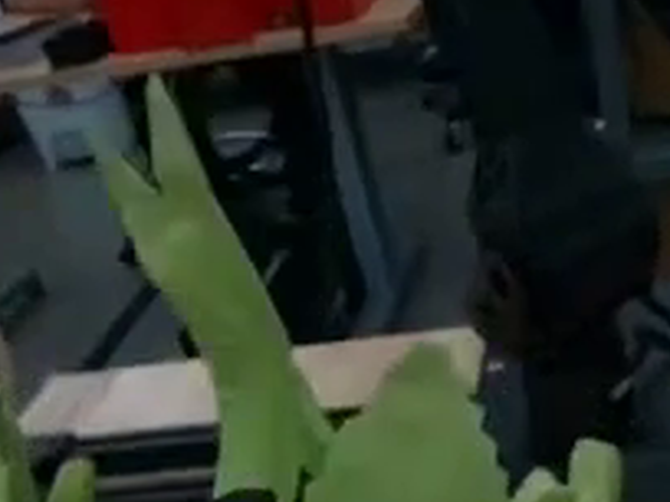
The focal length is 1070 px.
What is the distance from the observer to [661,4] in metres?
0.317

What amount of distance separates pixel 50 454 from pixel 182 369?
4.58 inches

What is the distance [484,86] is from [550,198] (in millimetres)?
58

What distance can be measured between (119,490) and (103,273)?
273.1 centimetres

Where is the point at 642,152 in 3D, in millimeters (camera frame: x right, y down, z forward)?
(618, -201, 2102)

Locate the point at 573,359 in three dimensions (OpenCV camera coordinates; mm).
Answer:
(117, 53, 511)

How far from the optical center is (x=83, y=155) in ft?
13.958

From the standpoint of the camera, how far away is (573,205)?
1.554 ft

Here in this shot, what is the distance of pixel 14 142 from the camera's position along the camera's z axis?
14.887ft

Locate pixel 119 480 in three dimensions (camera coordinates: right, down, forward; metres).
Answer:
(-0.125, 0.138, 0.654)

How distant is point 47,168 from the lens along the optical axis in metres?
4.392

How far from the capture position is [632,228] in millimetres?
479

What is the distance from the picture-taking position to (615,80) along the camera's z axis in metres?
2.072

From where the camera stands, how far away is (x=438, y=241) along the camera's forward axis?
9.348 ft

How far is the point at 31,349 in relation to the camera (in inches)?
116.43
